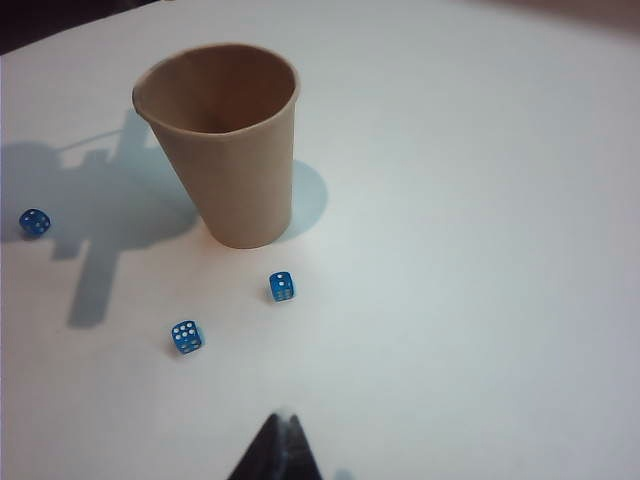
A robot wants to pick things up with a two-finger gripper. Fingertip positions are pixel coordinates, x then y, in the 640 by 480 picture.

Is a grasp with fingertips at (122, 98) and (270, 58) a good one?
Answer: No

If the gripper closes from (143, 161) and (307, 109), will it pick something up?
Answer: Yes

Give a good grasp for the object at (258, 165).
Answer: [[141, 154], [313, 118]]

